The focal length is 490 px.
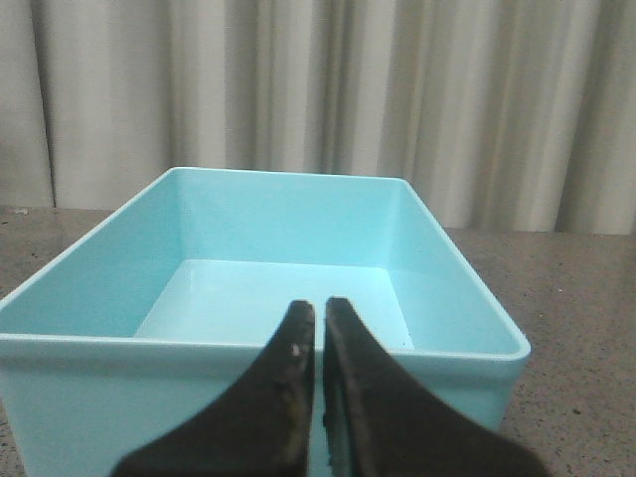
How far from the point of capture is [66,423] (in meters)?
0.221

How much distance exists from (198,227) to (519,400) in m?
0.331

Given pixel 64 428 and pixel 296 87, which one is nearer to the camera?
pixel 64 428

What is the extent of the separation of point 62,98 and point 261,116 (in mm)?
252

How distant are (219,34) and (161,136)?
15.5 centimetres

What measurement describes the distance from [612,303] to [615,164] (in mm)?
251

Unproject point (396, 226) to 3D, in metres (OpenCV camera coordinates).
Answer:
(0.078, 0.007, 0.492)

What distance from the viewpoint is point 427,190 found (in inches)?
27.53

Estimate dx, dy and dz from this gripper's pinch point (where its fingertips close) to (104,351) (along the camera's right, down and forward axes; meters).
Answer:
(-0.089, 0.022, 0.090)

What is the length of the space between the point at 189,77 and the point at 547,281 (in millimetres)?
502

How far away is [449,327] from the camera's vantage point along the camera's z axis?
11.95 inches

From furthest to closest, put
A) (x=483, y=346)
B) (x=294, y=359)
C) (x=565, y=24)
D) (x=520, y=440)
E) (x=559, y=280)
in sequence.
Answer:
(x=565, y=24) → (x=559, y=280) → (x=520, y=440) → (x=483, y=346) → (x=294, y=359)

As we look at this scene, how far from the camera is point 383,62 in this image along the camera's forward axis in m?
0.623

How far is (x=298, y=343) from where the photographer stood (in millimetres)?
88

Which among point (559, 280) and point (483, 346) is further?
point (559, 280)

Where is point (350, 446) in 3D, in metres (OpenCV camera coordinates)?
(0.005, 0.033, 0.070)

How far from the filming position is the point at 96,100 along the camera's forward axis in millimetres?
625

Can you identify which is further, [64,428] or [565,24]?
[565,24]

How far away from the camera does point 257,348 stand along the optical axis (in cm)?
20.7

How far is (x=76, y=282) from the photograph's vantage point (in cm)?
29.1

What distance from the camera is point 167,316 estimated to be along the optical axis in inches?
16.11

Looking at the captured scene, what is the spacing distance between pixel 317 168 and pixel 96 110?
11.52 inches

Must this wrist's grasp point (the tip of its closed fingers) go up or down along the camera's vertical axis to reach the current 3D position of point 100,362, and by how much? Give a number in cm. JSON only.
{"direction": "down", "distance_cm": 2.7}

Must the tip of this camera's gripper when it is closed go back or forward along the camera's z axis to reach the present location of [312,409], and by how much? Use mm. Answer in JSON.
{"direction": "back", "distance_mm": 51}

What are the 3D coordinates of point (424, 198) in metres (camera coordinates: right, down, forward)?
(0.153, -0.030, 0.705)

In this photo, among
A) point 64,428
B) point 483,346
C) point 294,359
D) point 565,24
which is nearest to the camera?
point 294,359

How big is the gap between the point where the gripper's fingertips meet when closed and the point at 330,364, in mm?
22
